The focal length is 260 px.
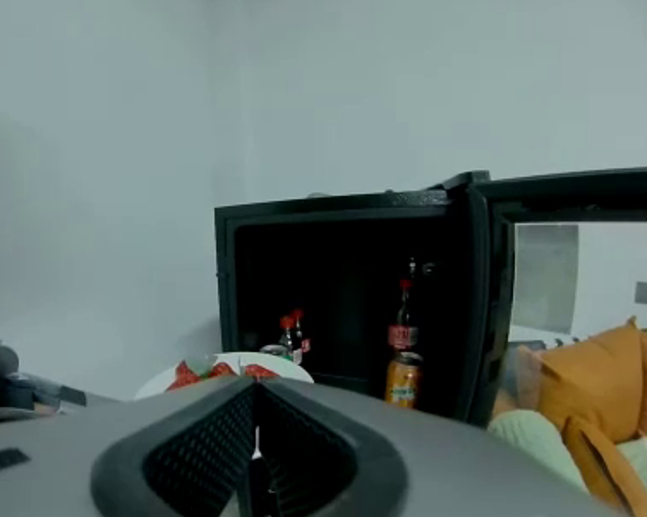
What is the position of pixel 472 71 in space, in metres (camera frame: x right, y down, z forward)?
(0.496, -0.569, 0.689)

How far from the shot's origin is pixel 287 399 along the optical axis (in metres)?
0.088

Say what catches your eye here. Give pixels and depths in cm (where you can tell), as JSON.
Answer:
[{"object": "dark bottle", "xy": [405, 306], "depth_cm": 47.4}, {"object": "plate", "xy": [289, 370]}, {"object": "orange can", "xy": [405, 378], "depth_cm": 40.3}, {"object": "fridge", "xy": [344, 284], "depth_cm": 55.2}]

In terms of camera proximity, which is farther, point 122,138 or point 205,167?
point 205,167

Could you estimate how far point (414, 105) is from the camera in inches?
29.03

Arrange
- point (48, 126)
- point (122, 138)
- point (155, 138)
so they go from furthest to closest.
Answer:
point (155, 138), point (122, 138), point (48, 126)

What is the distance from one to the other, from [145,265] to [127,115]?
40.2cm

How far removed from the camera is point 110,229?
0.467m

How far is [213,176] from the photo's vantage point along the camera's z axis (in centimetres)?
84.3

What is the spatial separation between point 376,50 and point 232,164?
2.067 ft

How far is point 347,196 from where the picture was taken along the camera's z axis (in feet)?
1.119

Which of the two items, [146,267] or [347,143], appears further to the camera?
[347,143]

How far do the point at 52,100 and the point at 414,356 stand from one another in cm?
86.7

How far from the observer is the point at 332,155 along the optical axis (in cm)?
79.7

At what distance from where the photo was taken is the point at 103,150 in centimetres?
43.5

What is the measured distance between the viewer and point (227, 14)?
80.7 centimetres

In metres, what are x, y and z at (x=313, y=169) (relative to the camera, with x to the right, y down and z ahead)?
(-0.027, -0.285, 0.811)

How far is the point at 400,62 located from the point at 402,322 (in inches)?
30.92
